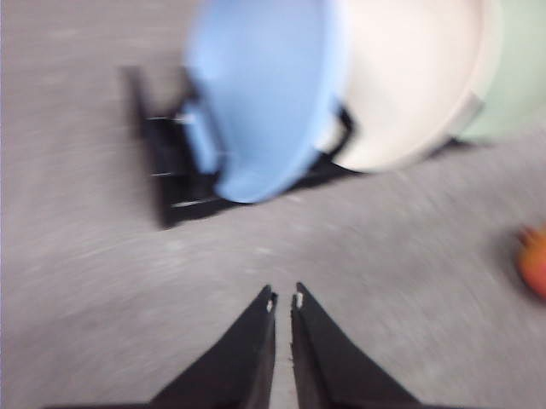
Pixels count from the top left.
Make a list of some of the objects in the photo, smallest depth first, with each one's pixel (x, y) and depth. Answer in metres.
blue plate: [267, 75]; 0.330 m
white plate: [416, 66]; 0.356 m
light green plate: [514, 95]; 0.414 m

